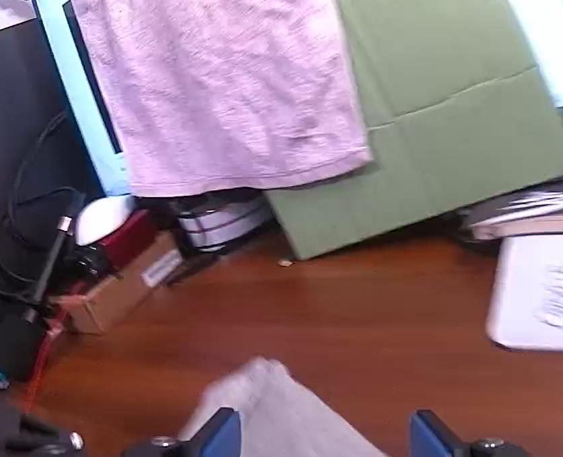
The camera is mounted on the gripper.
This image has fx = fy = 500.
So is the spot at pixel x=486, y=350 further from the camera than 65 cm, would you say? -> No
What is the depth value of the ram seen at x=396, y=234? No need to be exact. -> Ram not visible
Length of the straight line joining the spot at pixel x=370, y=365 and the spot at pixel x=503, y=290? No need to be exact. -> 11 cm
